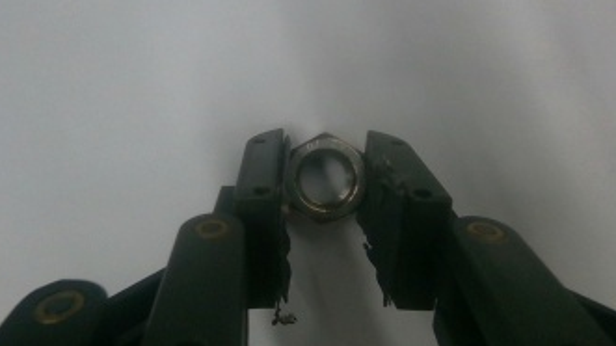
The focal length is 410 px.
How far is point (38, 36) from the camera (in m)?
0.116
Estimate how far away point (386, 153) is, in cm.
8.4
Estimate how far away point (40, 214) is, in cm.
11.3
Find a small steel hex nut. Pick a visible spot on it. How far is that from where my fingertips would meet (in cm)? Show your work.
Where the fingertips would meet: pixel (316, 167), depth ≈ 11.2 cm
Small steel hex nut: pixel (324, 147), depth ≈ 9.1 cm
Forward = object depth − fingertip depth = 9.1 − 11.2 = -2.1 cm
Right of the fingertips ≈ 0.0 cm
Down from the fingertips ≈ -0.6 cm
Total distance = √(forward² + right² + down²) = √((-2.1)² + 0.0² + (-0.6)²) = 2.2 cm
